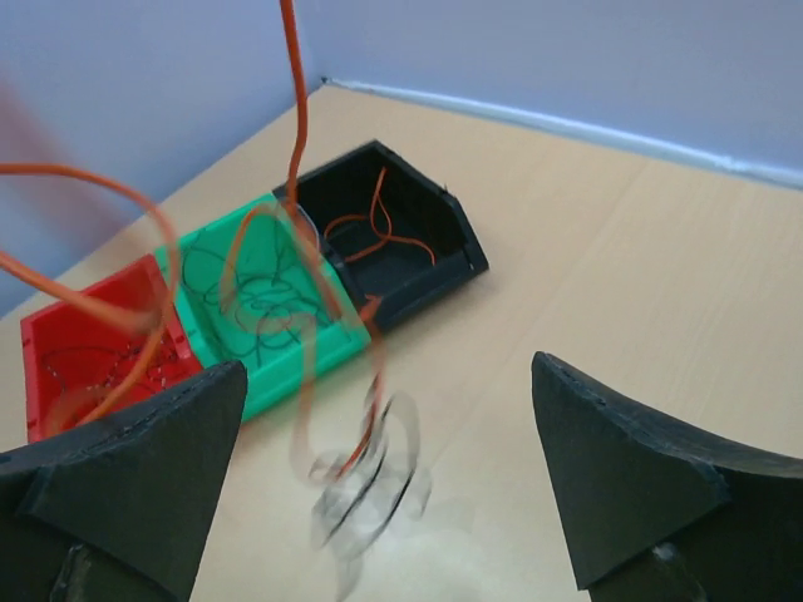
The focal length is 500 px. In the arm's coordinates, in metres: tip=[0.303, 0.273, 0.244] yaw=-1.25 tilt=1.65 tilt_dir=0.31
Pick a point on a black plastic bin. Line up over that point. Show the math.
Black plastic bin: at (392, 262)
Where the gripper would land: (461, 582)
Offset right in the picture ≈ -0.042 m
Offset up in the picture ≈ 0.285 m
Picture right, in the arm's axes = (cos(yaw), sin(yaw)) = (cos(-1.25), sin(-1.25)) = (0.315, -0.949)
Picture up, in the arm's axes = (-sin(yaw), cos(yaw)) = (0.949, 0.315)
Move = offset right × picture right + offset up × picture up = -0.042 × (0.315, -0.949) + 0.285 × (0.949, 0.315) = (0.257, 0.130) m
New position = tip + move = (0.303, 0.273) + (0.257, 0.130) = (0.560, 0.403) m
Length of the move = √(0.257² + 0.130²) = 0.288 m
Lined up to begin with (within 0.02 m)? 0.288 ≥ 0.02, so no
